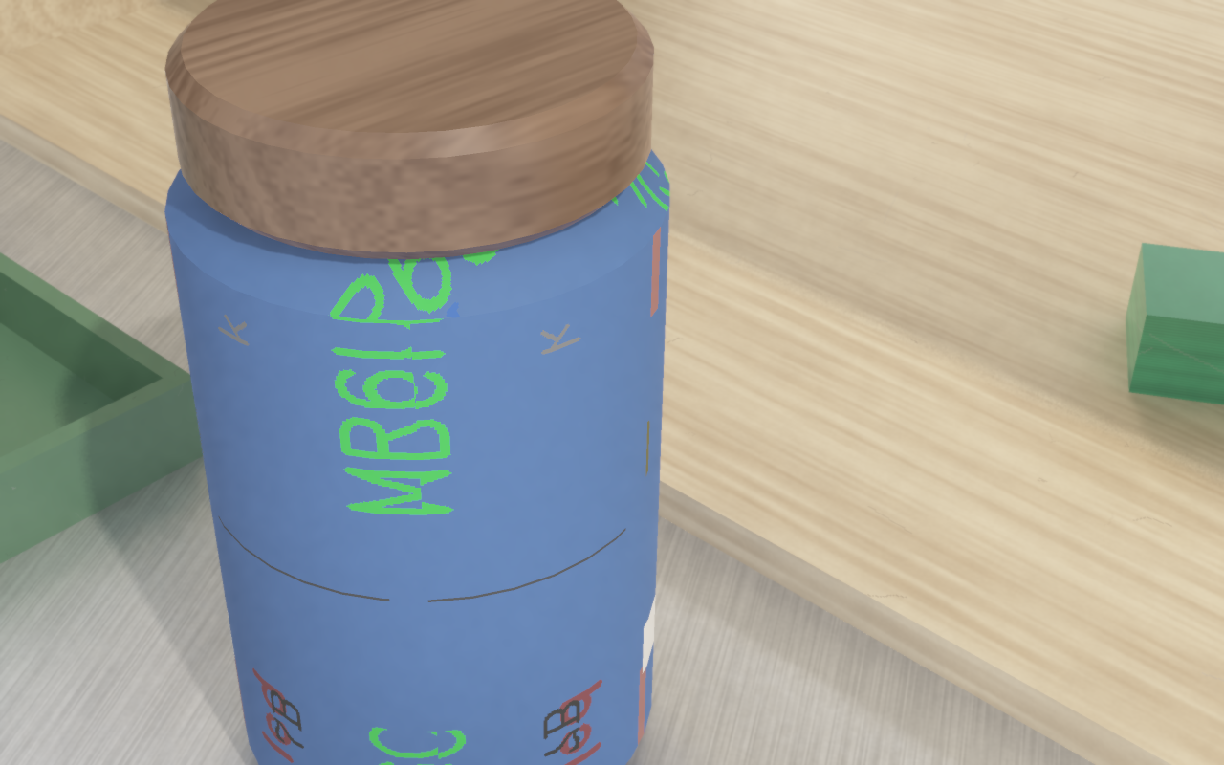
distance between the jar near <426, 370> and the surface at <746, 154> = 226 millimetres
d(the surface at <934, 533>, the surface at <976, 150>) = 147 millimetres
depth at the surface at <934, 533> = 282 millimetres
